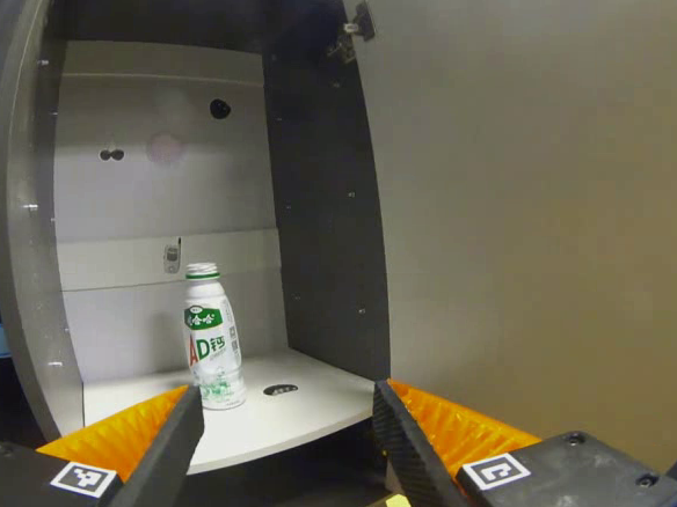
Estimate the distance from the camera to the point at (140,361). [cm] About 51.1 cm.
is the point at (182,276) closer than 30 cm to the camera
Yes or no? no
Estimate how far from the lens the point at (328,379) is. [cm] Around 51.2 cm.
